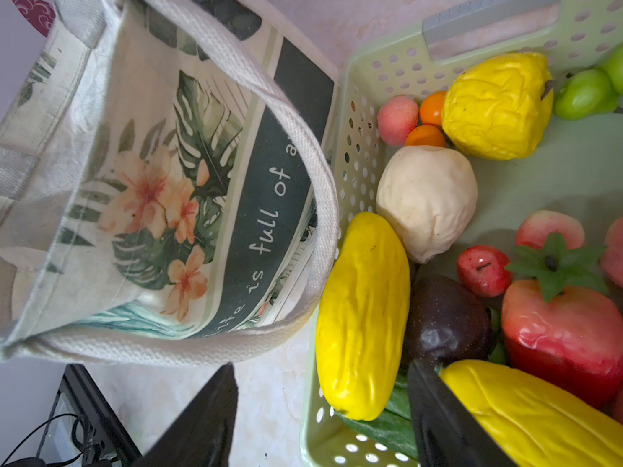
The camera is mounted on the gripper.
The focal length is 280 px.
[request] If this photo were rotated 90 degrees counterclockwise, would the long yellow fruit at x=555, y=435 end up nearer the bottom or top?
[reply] Top
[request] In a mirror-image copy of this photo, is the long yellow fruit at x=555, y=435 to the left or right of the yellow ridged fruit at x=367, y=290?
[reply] Left
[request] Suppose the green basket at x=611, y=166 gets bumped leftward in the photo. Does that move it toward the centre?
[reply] Yes
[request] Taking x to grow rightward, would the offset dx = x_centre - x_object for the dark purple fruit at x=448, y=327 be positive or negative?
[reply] Negative
